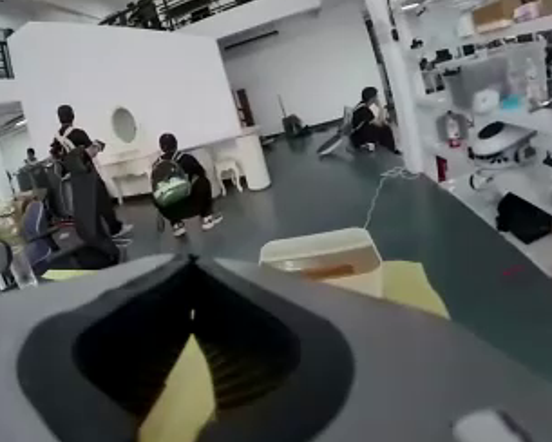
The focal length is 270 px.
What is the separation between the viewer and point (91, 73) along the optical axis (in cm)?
294.8

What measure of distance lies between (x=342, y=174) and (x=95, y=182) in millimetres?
2621

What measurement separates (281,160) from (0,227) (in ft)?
13.207

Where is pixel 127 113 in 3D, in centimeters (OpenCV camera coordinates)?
(-211.3, -147.5, 333.4)

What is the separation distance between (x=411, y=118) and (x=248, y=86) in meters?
4.020

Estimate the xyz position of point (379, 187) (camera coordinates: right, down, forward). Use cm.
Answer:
(98.5, -28.0, 270.2)

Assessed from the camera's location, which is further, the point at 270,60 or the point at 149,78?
the point at 270,60

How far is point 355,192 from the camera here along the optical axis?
2.750 metres

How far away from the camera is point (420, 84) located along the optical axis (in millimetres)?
2286

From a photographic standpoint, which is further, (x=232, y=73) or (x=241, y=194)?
(x=232, y=73)

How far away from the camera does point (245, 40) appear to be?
15.846 feet

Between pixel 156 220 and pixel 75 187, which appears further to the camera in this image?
pixel 156 220

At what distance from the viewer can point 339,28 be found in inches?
191.64

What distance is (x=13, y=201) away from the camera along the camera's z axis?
3048mm

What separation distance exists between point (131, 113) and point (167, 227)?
5.973 ft

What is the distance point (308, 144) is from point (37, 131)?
16.246ft

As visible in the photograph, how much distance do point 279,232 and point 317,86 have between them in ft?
14.009

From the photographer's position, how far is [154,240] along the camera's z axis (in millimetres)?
2680

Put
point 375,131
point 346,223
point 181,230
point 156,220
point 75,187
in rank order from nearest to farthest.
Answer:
point 75,187, point 346,223, point 181,230, point 156,220, point 375,131

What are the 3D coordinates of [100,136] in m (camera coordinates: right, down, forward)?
(-2.632, -1.152, 3.448)

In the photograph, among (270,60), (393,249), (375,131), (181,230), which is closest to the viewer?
(393,249)

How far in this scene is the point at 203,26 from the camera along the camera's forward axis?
3831 mm

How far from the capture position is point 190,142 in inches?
137.27
